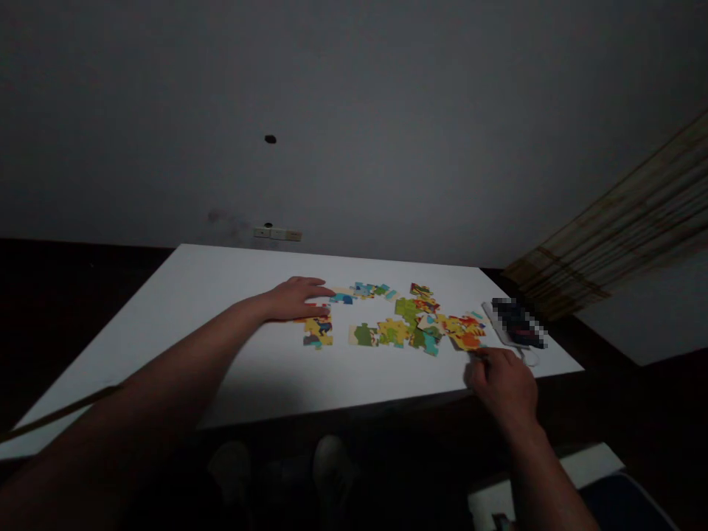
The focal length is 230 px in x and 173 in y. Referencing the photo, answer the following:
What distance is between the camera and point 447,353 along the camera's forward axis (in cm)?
44.2

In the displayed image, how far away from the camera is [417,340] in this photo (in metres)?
0.46

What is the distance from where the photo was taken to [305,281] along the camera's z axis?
1.643 feet

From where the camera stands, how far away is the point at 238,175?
1.11 m

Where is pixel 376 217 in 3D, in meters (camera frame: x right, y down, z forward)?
(0.144, -0.404, 1.446)

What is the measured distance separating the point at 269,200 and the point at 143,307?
3.126ft

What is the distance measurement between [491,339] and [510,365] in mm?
135

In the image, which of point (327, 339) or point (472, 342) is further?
point (472, 342)

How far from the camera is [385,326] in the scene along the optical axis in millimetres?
467

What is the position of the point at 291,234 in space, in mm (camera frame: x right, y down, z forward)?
(-360, -239, 1345)

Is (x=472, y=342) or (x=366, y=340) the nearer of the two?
(x=366, y=340)

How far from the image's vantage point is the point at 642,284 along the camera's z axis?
124.2 centimetres

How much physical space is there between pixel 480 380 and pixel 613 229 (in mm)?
1936

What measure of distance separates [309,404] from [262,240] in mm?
1222

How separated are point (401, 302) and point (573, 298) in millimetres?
1849

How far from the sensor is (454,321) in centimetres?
52.2

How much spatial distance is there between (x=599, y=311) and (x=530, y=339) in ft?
5.22

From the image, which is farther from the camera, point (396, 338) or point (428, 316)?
point (428, 316)

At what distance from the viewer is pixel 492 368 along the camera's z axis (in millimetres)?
376

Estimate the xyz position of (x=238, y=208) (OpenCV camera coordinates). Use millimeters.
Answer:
(-581, -384, 1197)

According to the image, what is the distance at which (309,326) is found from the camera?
0.43 meters
